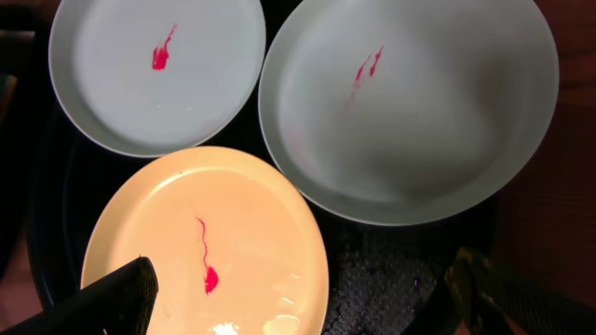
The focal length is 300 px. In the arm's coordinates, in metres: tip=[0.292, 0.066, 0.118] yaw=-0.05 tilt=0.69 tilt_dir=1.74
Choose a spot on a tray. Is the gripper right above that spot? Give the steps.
Tray: at (391, 270)
Spot straight below the gripper: (325, 258)
Error right in the picture ≈ 0.043 m
Error up in the picture ≈ -0.008 m
Picture right, in the arm's axes = (cos(yaw), sin(yaw)) = (cos(-0.05), sin(-0.05)) = (0.999, -0.050)
Picture up, in the arm's axes = (-sin(yaw), cos(yaw)) = (0.050, 0.999)
Move = error right × picture right + error up × picture up = 0.043 × (0.999, -0.050) + (-0.008) × (0.050, 0.999) = (0.043, -0.010) m
Goal = tip + move = (0.292, 0.066) + (0.043, -0.010) = (0.335, 0.056) m
Distance to move = √(0.043² + (-0.010)²) = 0.044 m
Lined up (within 0.02 m)? 0.044 ≥ 0.02, so no
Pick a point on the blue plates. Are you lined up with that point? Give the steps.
Blue plates: at (156, 74)
Spot straight below the gripper: (325, 258)
Error right in the picture ≈ -0.140 m
Error up in the picture ≈ 0.147 m
Picture right, in the arm's axes = (cos(yaw), sin(yaw)) = (cos(-0.05), sin(-0.05)) = (0.999, -0.050)
Picture up, in the arm's axes = (-sin(yaw), cos(yaw)) = (0.050, 0.999)
Move = error right × picture right + error up × picture up = -0.140 × (0.999, -0.050) + 0.147 × (0.050, 0.999) = (-0.133, 0.154) m
Goal = tip + move = (0.292, 0.066) + (-0.133, 0.154) = (0.159, 0.220) m
Distance to move = √((-0.133)² + 0.154²) = 0.203 m
Lined up (within 0.02 m)? 0.203 ≥ 0.02, so no
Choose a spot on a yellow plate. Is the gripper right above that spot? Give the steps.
Yellow plate: at (205, 251)
Spot straight below the gripper: (325, 258)
Error right in the picture ≈ -0.091 m
Error up in the picture ≈ 0.002 m
Picture right, in the arm's axes = (cos(yaw), sin(yaw)) = (cos(-0.05), sin(-0.05)) = (0.999, -0.050)
Picture up, in the arm's axes = (-sin(yaw), cos(yaw)) = (0.050, 0.999)
Move = error right × picture right + error up × picture up = -0.091 × (0.999, -0.050) + 0.002 × (0.050, 0.999) = (-0.091, 0.007) m
Goal = tip + move = (0.292, 0.066) + (-0.091, 0.007) = (0.201, 0.073) m
Distance to move = √((-0.091)² + 0.007²) = 0.091 m
Lined up (within 0.02 m)? 0.091 ≥ 0.02, so no
